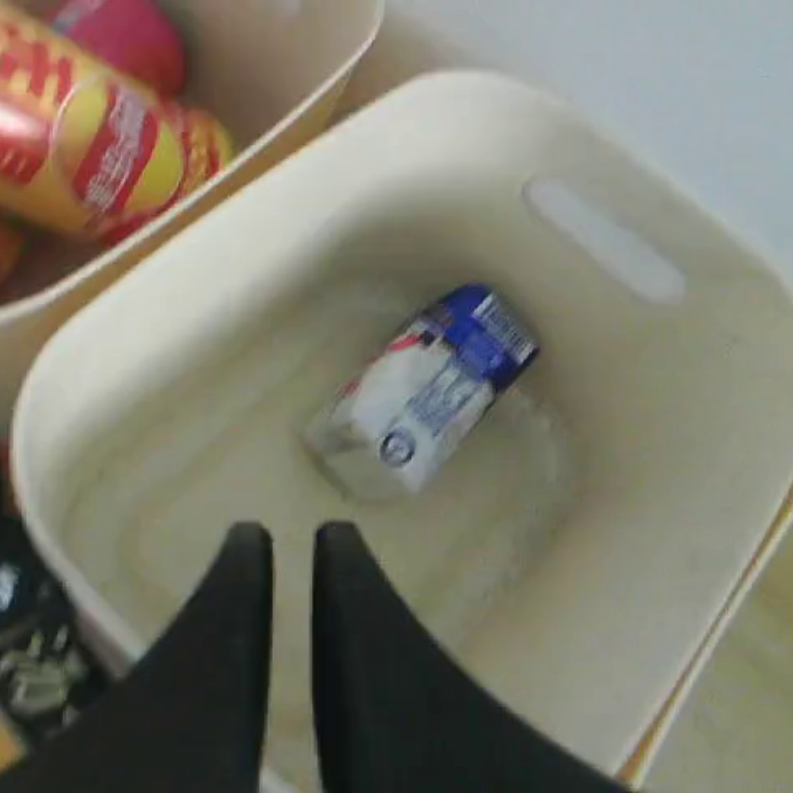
Input: How far forward is the carton at pixel [430, 389], measured from the fingertips along where the gripper points in m? Return JSON.
Output: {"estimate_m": 0.201}
Input: gripper has to go left to reach the carton at pixel [430, 389]? Return JSON.
Output: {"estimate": false}
